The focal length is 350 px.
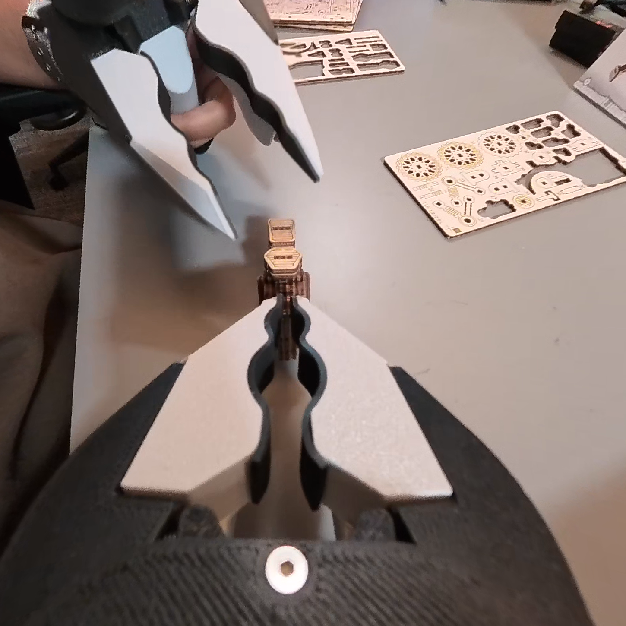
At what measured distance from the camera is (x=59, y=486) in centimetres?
5.9

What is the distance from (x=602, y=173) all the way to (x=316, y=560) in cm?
34.3

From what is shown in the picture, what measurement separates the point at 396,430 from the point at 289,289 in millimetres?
106

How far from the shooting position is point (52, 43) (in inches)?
6.27

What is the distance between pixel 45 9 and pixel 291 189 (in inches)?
6.14

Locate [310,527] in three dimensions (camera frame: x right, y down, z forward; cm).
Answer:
(-0.1, 9.2, 14.4)

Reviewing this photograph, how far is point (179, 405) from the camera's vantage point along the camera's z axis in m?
0.079

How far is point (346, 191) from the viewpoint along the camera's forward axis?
0.262 m

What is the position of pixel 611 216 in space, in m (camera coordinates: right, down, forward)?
(0.201, -0.064, 0.255)

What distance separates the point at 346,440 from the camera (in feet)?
0.240

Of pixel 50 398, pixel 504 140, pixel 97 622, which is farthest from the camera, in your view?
pixel 504 140

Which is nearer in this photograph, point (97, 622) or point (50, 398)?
point (97, 622)

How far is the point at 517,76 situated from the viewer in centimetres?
35.9

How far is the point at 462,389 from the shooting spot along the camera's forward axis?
0.182 meters

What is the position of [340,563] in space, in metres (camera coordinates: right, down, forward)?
(0.004, 0.037, 0.049)

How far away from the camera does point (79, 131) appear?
4.781 ft

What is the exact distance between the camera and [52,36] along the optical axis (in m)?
0.160

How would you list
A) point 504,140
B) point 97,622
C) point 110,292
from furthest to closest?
point 504,140 → point 110,292 → point 97,622

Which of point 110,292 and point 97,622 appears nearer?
point 97,622

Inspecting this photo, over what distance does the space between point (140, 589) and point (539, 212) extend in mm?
296

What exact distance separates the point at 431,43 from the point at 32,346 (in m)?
0.459

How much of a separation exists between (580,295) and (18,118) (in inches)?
17.30
